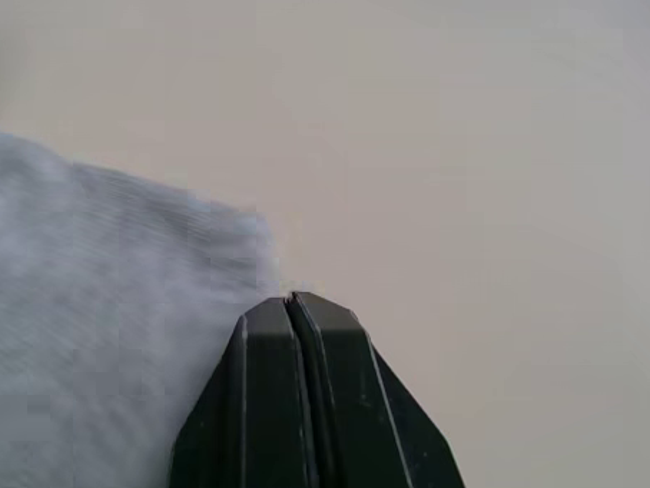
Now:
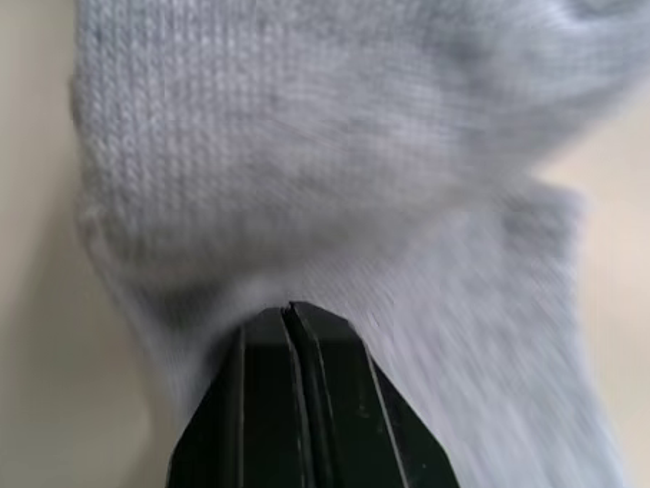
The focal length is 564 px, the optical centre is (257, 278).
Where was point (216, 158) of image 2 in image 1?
moved
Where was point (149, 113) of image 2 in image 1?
moved
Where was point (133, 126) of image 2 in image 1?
moved
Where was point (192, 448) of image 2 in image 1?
on the gripper
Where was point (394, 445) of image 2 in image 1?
on the gripper
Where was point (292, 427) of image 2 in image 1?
on the gripper
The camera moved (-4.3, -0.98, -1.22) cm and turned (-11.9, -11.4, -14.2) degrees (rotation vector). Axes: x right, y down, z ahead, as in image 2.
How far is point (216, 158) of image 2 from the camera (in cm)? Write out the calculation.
In image 1: it moved, so can't triangulate
Estimated depth ~ 6.3 cm
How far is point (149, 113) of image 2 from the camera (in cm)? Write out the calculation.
In image 1: it moved, so can't triangulate
Estimated depth ~ 6.0 cm
